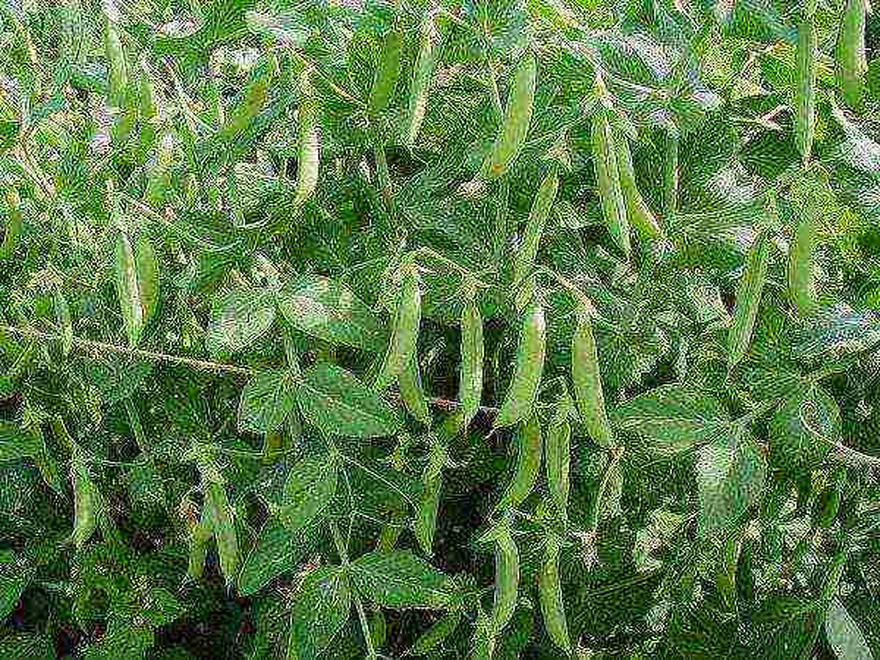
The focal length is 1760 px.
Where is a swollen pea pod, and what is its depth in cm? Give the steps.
Pixel: (609, 179)
Edges: (597, 110), (628, 257)
Span in the image = sqrt((628 - 597)**2 + (257 - 110)**2) = 150 px
Physical span ~ 6.6 cm
Distance = focal length * physical span / span in the image = 1760 * 6.6 / 150 = 77.4 cm
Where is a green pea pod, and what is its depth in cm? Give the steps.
Pixel: (805, 85)
Edges: (804, 162), (808, 8)
Span in the image = sqrt((808 - 804)**2 + (162 - 8)**2) = 154 px
Physical span ~ 6.7 cm
Distance = focal length * physical span / span in the image = 1760 * 6.7 / 154 = 76.6 cm
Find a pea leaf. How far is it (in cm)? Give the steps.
Pixel: (343, 404)
Edges: (302, 383), (396, 430)
Span in the image = sqrt((396 - 302)**2 + (430 - 383)**2) = 105 px
Physical span ~ 5.3 cm
Distance = focal length * physical span / span in the image = 1760 * 5.3 / 105 = 88.8 cm
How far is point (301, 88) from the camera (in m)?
0.83
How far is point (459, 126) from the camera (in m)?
0.89
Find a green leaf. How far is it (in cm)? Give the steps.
Pixel: (672, 417)
Edges: (609, 415), (728, 418)
Span in the image = sqrt((728 - 609)**2 + (418 - 415)**2) = 119 px
Physical span ~ 5.8 cm
Distance = focal length * physical span / span in the image = 1760 * 5.8 / 119 = 85.8 cm
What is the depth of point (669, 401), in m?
0.86
